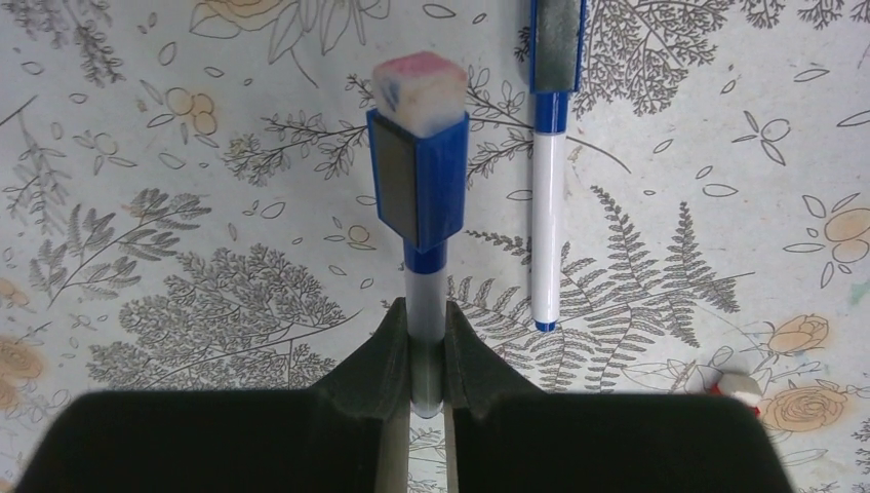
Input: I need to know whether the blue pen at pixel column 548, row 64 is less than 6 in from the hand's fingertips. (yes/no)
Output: Yes.
